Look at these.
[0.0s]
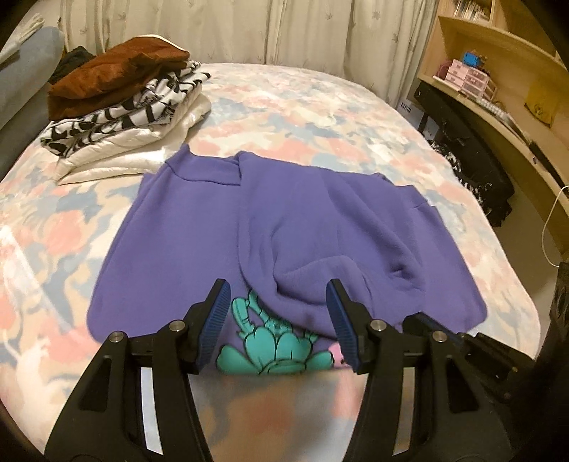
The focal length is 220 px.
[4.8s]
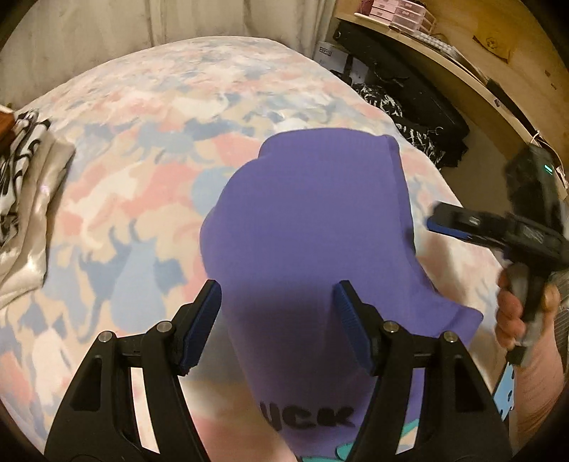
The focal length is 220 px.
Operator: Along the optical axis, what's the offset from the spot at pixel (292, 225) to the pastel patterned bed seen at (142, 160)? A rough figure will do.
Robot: 0.18 meters
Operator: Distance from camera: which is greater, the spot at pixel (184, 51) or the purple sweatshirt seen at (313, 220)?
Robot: the spot at pixel (184, 51)
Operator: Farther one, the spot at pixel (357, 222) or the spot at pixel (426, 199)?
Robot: the spot at pixel (426, 199)
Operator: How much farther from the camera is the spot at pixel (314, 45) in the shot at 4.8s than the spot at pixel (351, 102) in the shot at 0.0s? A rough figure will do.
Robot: 0.22 meters
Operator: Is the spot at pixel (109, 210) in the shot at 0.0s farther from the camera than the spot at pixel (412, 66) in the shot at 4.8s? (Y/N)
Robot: N
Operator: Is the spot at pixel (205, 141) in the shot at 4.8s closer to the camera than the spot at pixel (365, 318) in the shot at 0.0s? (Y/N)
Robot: N
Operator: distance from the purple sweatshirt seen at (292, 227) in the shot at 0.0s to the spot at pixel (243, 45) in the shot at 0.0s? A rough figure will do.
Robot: 1.38 meters
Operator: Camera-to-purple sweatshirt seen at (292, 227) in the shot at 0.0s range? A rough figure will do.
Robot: 0.27 meters
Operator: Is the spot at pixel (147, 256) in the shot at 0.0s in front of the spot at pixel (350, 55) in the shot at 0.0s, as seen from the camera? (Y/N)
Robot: Y
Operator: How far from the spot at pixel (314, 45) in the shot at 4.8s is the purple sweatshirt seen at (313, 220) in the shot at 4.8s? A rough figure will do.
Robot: 1.41 meters
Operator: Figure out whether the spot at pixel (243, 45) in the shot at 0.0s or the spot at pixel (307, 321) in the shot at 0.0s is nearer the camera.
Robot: the spot at pixel (307, 321) in the shot at 0.0s
